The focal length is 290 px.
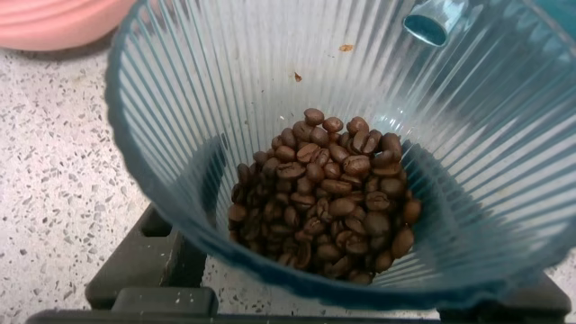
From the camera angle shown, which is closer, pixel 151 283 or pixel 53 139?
pixel 151 283

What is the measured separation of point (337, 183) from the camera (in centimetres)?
11.0

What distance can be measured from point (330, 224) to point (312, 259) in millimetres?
14

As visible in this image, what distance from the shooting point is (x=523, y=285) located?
0.069 meters

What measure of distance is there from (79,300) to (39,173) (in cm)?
7.8

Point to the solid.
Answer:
[324,202]

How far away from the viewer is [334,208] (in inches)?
4.16

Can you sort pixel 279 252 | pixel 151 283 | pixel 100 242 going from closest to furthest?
pixel 151 283
pixel 279 252
pixel 100 242

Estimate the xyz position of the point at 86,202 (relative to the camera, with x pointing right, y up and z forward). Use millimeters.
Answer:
(-105, -22, 155)

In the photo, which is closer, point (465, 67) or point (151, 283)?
point (151, 283)

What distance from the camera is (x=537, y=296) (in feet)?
0.221

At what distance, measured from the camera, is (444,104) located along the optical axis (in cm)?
12.7

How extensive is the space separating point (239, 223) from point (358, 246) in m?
0.046

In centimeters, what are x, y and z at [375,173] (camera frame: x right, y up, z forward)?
(3.6, -0.5, 11.1)

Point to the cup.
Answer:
[342, 135]

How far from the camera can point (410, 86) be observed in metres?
0.138

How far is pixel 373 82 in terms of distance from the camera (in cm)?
14.7

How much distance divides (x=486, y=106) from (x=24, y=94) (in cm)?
26.1

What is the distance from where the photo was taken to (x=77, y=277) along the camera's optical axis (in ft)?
0.451
